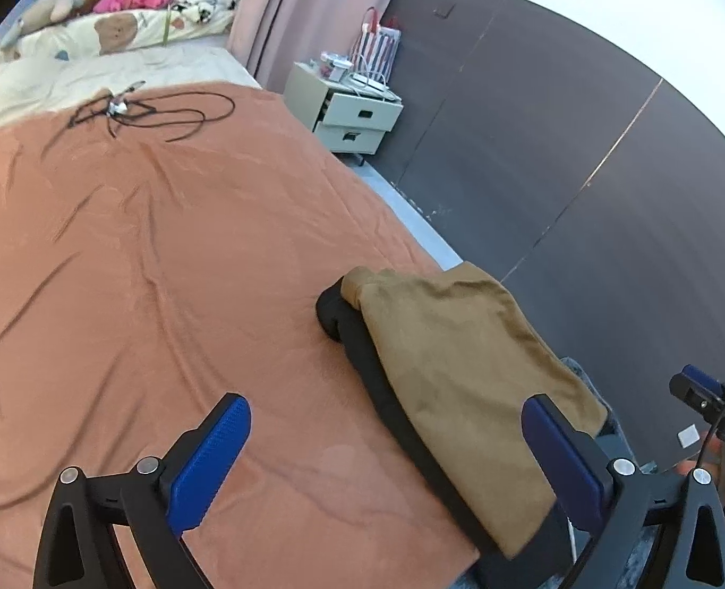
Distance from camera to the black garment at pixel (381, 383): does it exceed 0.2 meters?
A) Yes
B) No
A
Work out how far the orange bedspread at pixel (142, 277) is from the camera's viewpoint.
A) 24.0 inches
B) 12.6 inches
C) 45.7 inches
B
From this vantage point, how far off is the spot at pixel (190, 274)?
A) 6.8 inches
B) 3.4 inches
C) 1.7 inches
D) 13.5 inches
D
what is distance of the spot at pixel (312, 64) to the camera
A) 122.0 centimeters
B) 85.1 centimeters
A
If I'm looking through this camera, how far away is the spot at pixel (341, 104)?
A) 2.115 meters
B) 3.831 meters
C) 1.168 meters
C
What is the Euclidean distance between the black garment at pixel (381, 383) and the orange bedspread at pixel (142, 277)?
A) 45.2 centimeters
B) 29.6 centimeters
B
